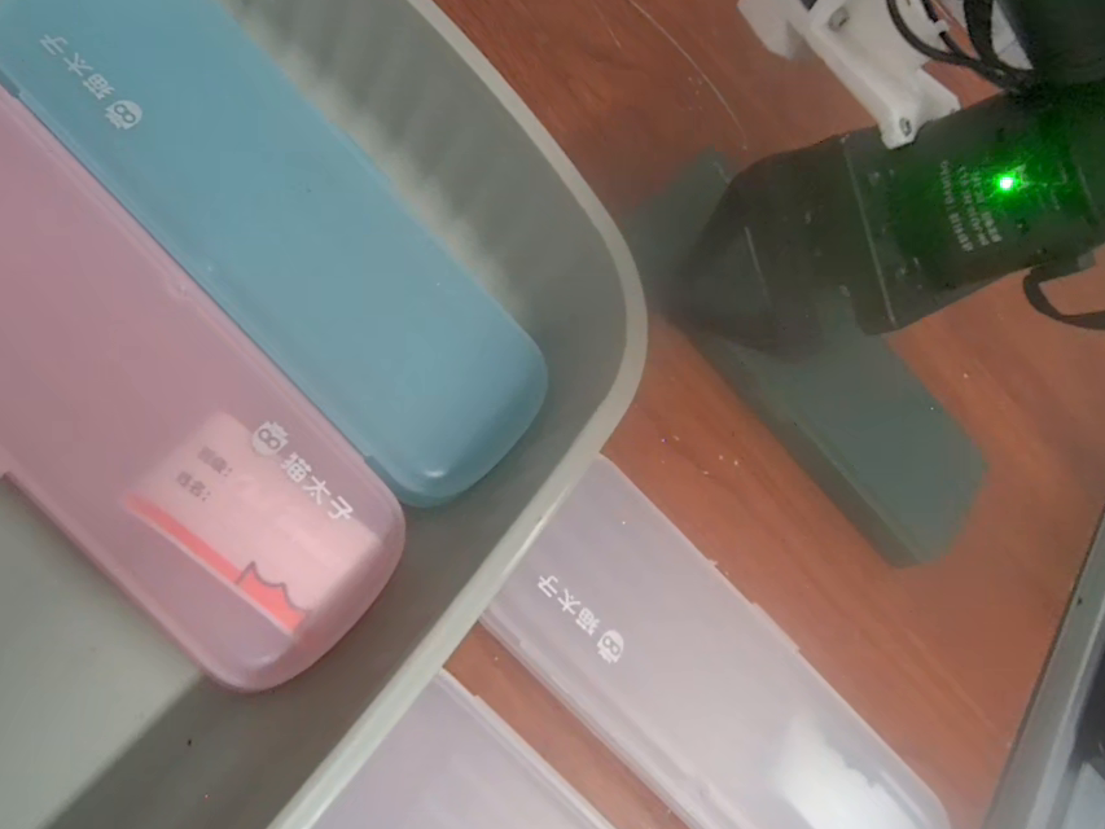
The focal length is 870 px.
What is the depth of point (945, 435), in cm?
43.3
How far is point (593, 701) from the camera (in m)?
0.309
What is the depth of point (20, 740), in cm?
23.3
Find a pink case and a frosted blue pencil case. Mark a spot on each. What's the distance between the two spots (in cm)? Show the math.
Pink case: at (80, 365), depth ≈ 25.9 cm
Frosted blue pencil case: at (114, 42), depth ≈ 29.7 cm
Difference across the image ≈ 10.6 cm
Depth difference = 29.7 - 25.9 = 3.8 cm
Straight-line distance = sqrt(difference across the image^2 + depth difference^2) = sqrt(10.6^2 + 3.8^2) = 11.3 cm
